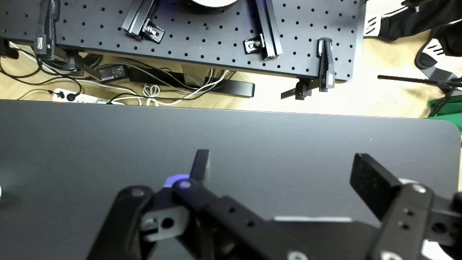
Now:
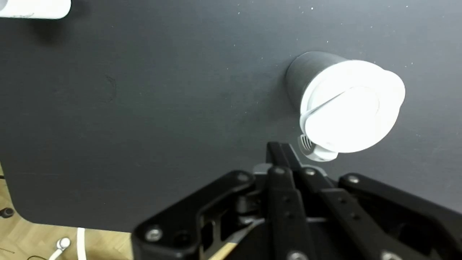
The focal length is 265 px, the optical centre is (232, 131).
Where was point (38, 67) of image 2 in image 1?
out of view
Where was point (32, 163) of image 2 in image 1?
out of view
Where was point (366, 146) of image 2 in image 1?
out of view
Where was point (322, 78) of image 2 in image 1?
out of view
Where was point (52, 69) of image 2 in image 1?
out of view
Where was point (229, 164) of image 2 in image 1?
out of view
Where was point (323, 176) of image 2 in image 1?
on the gripper
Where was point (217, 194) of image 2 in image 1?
on the gripper
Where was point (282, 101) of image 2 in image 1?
out of view
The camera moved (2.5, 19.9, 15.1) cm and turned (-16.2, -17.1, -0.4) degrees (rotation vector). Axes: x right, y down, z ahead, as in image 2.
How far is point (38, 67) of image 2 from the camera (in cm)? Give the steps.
Match in image 1: out of view, so can't triangulate
Depth: about 53.7 cm
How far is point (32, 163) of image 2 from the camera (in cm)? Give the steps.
Match in image 1: out of view, so can't triangulate
Depth: about 61.6 cm
